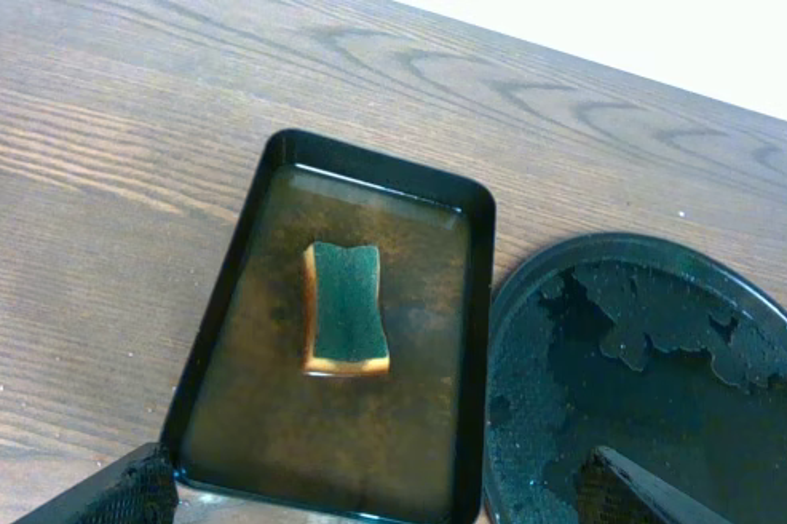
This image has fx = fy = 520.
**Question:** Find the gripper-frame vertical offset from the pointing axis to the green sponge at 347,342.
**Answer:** down 10.9 cm

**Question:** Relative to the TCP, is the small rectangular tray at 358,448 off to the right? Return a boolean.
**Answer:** false

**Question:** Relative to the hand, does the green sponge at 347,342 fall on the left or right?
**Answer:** left

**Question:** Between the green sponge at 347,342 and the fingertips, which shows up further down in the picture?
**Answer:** the fingertips

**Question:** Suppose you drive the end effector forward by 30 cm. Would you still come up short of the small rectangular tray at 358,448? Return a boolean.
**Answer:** false

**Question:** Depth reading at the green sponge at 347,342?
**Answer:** 33.9 cm

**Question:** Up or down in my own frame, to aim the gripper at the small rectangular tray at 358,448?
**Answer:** down

